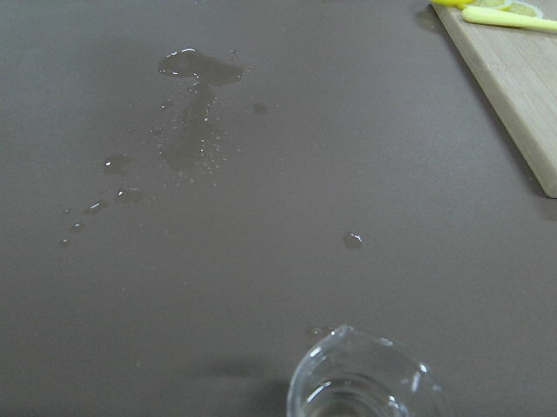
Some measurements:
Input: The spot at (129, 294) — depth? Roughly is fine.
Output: Maybe 21 cm.
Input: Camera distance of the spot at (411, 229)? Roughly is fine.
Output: The depth is 25 cm.
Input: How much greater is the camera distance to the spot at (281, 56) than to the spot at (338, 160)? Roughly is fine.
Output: The spot at (281, 56) is farther by 10 cm.
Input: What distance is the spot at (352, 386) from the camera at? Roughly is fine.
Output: The depth is 18 cm.
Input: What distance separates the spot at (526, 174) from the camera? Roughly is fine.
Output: It's roughly 29 cm from the lens.
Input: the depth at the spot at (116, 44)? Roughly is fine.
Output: That's 40 cm.
